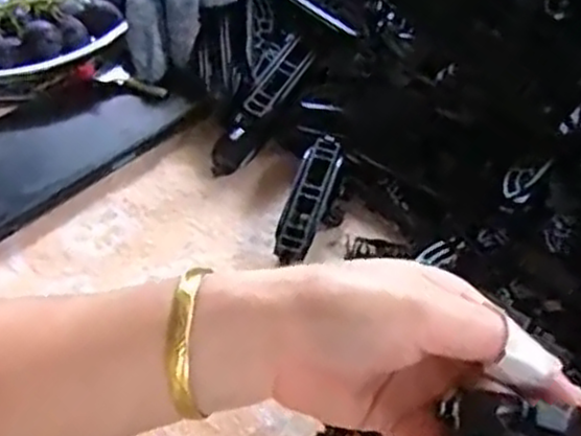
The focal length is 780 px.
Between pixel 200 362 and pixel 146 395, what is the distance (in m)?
0.025

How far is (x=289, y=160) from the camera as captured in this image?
0.439m

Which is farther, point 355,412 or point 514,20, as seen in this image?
point 514,20

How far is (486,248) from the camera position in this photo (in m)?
0.374

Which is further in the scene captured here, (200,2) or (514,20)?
(200,2)

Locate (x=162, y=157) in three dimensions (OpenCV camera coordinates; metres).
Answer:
(-0.074, -0.035, 0.447)

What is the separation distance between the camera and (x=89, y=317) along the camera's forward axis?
29.5cm

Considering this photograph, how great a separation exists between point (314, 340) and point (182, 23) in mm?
251

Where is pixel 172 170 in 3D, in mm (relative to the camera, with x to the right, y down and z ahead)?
(-67, -27, 441)

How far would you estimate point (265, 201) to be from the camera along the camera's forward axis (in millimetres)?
429

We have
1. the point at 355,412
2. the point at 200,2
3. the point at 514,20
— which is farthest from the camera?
the point at 200,2

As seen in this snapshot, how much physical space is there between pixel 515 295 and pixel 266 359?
0.133 metres

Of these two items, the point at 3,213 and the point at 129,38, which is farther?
the point at 129,38

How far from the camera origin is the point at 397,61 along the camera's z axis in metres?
0.425

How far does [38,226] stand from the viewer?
0.413m

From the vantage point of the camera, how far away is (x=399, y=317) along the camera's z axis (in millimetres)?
270

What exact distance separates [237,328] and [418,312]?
2.51 inches

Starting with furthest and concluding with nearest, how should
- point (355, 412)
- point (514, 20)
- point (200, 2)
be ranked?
point (200, 2)
point (514, 20)
point (355, 412)

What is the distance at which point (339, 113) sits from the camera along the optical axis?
17.11 inches

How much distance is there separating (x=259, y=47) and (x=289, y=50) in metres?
0.021

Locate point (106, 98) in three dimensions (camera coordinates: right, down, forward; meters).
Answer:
(-0.113, -0.073, 0.468)

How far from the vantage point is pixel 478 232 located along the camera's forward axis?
37.8 cm

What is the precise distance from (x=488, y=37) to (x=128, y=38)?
0.212 metres
